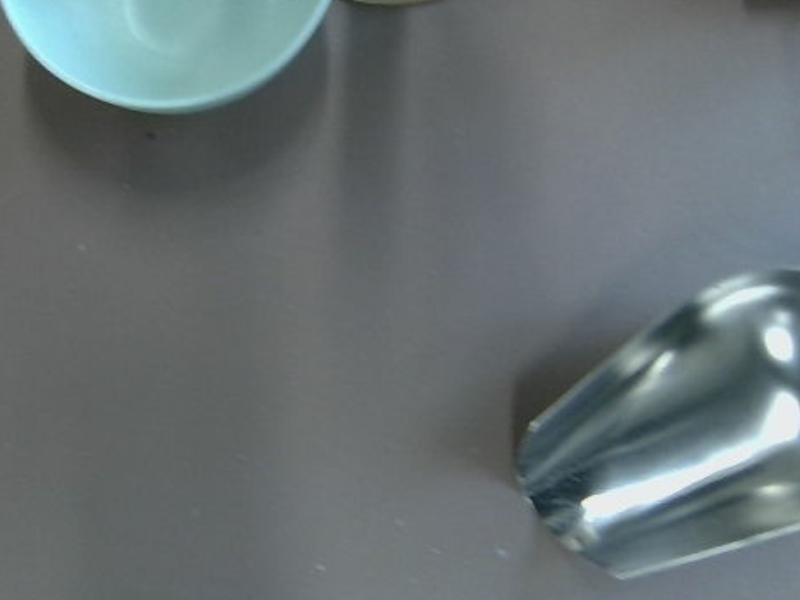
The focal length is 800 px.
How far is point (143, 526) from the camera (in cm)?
33.6
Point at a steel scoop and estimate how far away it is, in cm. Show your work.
Location: (688, 449)
Endpoints: (660, 322), (726, 549)
Size in the image = sqrt((726 - 660)**2 + (549 - 322)**2) = 236 px
Physical size ~ 9.4 cm
Distance from the camera = focal length * physical size / size in the image = 800 * 9.4 / 236 = 31.9 cm
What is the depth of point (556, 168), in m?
0.348
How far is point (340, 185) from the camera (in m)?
0.350
